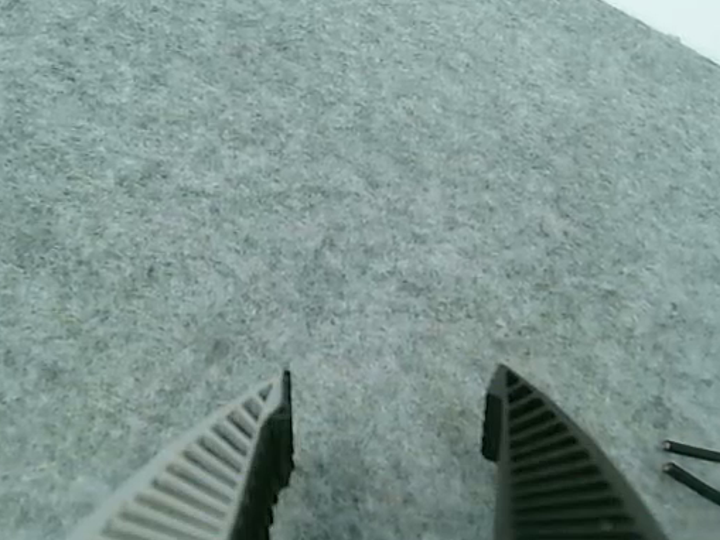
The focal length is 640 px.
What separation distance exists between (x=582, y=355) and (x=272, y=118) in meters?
0.153

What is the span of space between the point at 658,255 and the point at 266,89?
0.184m

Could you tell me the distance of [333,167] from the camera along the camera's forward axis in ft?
0.835

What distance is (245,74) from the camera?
272 millimetres

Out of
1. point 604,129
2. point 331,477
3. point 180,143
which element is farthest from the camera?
point 604,129

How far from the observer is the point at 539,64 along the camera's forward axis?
1.110 feet

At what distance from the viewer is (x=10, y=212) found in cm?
20.5

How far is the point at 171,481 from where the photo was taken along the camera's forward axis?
0.313 feet

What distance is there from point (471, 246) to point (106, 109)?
0.487ft

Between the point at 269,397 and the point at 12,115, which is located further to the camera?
the point at 12,115

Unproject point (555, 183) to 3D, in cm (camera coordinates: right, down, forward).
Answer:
(8.8, -3.9, 28.8)

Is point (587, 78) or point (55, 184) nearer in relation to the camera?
point (55, 184)

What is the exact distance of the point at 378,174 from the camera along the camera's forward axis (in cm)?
25.9

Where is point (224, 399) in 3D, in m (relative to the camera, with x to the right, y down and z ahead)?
(-0.041, 0.039, 0.190)

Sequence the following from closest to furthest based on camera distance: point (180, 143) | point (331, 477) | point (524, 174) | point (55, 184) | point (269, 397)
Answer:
1. point (269, 397)
2. point (331, 477)
3. point (55, 184)
4. point (180, 143)
5. point (524, 174)

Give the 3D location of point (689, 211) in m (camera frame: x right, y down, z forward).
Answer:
(0.157, -0.028, 0.306)

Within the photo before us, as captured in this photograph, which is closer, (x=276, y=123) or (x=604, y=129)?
(x=276, y=123)

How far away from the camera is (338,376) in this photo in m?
0.204

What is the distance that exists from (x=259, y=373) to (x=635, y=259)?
173mm

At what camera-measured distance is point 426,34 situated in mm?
323

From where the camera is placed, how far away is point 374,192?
25.3 centimetres

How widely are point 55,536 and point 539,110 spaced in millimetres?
269

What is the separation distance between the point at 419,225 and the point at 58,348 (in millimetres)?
135
